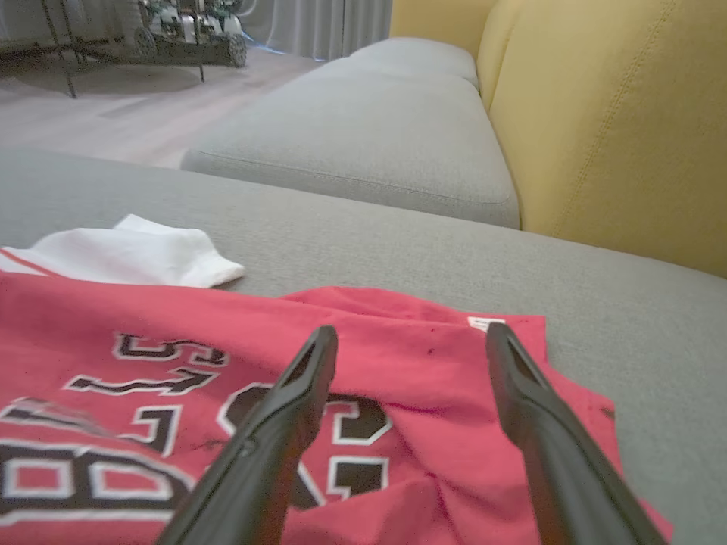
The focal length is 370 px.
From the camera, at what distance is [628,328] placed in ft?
0.90

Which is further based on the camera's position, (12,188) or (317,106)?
(317,106)

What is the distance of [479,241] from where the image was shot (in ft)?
1.22

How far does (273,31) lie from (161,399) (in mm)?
3974

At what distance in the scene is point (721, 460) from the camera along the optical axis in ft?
0.61

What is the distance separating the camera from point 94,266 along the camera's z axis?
259 mm

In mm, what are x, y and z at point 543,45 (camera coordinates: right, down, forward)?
(377, -477, 777)

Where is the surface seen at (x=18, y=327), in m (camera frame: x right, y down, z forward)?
(-0.184, 0.030, 0.213)

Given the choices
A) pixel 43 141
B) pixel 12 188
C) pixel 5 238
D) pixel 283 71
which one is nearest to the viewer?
pixel 5 238

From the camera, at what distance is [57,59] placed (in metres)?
2.46

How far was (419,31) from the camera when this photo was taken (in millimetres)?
2472

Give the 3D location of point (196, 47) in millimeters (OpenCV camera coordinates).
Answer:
(-1057, -1435, 2598)

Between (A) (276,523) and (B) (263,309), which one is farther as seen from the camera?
(B) (263,309)

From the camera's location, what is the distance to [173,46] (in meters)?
2.58

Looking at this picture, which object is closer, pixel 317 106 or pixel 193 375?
pixel 193 375

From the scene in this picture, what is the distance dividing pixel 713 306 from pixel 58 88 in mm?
2600

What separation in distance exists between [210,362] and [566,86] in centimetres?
61.8

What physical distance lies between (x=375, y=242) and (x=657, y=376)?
0.24 meters

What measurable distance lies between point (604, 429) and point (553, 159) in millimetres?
473

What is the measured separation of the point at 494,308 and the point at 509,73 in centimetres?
109.8

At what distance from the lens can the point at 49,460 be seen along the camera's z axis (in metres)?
0.12

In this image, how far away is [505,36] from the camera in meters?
1.38

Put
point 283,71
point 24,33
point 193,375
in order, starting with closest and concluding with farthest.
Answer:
point 193,375, point 24,33, point 283,71
